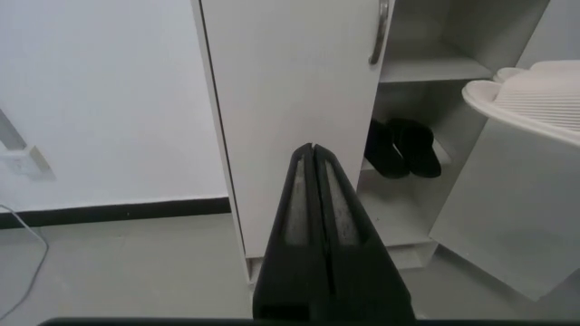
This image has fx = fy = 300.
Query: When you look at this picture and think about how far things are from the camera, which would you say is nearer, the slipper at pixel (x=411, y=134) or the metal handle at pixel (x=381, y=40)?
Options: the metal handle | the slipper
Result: the metal handle
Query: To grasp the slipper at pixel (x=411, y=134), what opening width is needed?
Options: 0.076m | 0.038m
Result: 0.076m
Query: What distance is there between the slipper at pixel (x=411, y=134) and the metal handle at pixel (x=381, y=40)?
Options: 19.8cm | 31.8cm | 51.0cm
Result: 31.8cm
